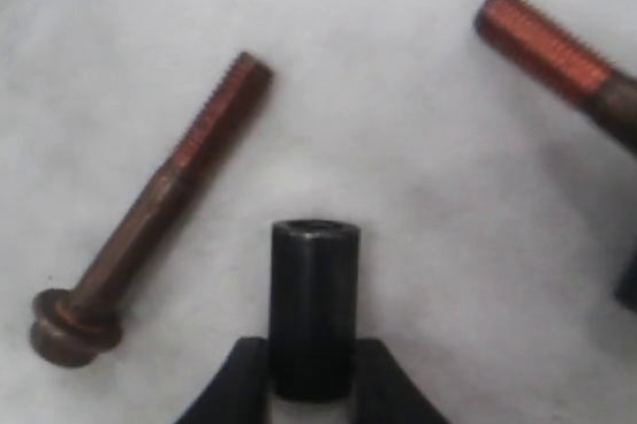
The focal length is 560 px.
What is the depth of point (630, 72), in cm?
10.9
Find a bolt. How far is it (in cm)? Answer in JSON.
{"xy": [75, 327], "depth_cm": 12.0}
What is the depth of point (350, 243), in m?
0.11
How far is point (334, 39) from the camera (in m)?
0.12
